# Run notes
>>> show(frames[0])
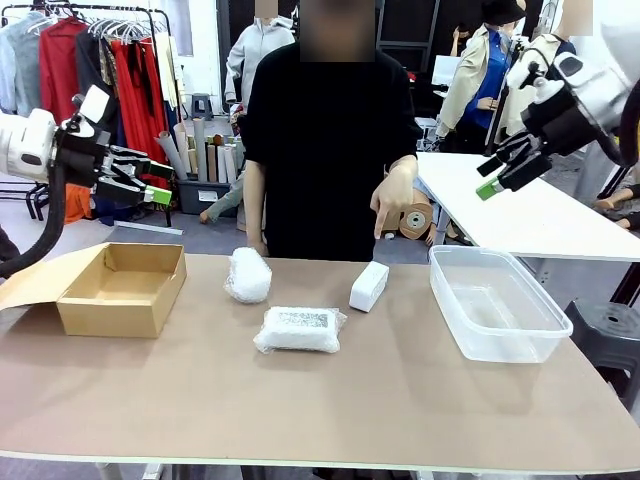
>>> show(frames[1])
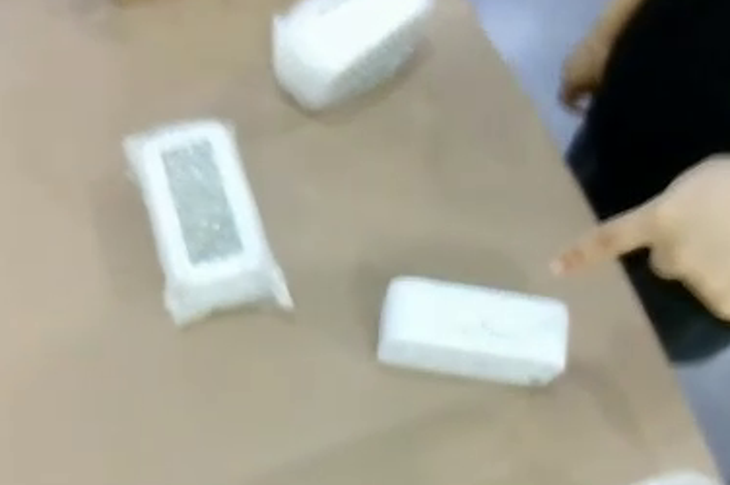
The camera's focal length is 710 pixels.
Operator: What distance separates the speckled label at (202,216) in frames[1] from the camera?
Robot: Around 51.5 cm
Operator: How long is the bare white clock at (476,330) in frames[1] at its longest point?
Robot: Around 13.5 cm
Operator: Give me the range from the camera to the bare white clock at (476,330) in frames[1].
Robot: Around 48.7 cm
